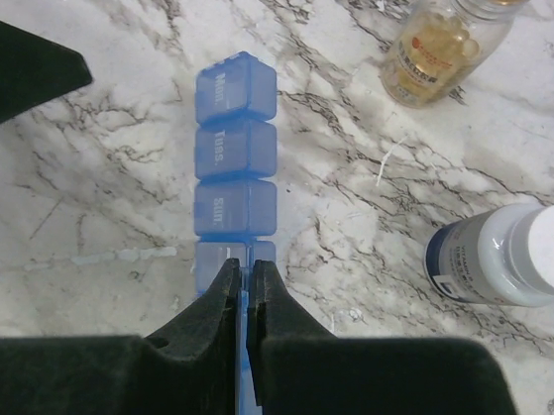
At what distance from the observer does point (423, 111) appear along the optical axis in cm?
26.9

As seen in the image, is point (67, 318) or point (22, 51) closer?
point (22, 51)

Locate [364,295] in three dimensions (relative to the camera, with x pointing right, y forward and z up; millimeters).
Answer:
(53, 239, -54)

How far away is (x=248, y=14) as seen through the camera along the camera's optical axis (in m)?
0.273

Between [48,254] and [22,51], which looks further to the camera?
[48,254]

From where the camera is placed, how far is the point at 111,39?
0.854ft

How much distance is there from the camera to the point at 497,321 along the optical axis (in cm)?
24.3

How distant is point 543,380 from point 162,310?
23.7cm

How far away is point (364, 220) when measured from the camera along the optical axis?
0.249m

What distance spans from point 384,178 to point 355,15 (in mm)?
120

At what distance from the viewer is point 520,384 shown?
0.236 m

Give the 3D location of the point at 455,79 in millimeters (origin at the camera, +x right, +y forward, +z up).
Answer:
(105, 234, 76)

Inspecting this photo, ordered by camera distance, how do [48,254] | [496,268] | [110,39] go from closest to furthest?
[496,268] → [48,254] → [110,39]

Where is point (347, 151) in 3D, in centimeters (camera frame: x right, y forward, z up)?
(4.6, 25.8, 3.7)

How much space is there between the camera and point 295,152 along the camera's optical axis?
25.5 cm

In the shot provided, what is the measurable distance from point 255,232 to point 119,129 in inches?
5.24

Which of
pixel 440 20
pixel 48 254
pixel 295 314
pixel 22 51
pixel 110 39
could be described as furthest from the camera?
pixel 110 39

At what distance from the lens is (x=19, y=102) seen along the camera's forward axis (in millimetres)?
151

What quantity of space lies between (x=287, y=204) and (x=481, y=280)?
4.53 inches

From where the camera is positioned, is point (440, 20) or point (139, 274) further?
point (139, 274)

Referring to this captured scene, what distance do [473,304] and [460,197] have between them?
0.226ft

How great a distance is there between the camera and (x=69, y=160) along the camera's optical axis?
24.1 centimetres

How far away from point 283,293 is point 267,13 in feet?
0.759
